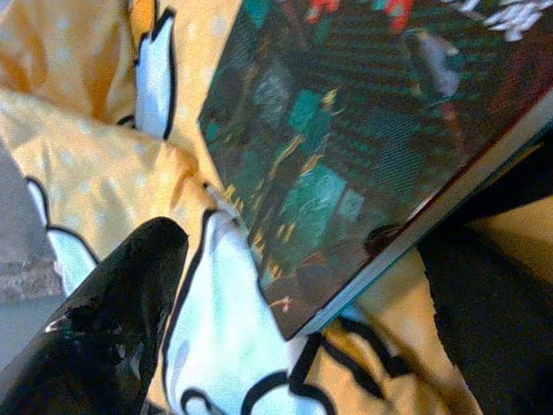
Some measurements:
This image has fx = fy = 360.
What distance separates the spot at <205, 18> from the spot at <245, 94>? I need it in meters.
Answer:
Approximately 0.073m.
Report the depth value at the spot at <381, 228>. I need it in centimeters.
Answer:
9.1cm from the camera.
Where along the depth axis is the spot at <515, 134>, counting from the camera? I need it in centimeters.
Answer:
Maybe 6.5cm.
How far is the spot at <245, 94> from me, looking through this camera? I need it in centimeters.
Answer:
I'd estimate 16.0cm.
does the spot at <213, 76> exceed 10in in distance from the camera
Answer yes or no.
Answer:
No
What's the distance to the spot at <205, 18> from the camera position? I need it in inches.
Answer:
Approximately 7.8in.
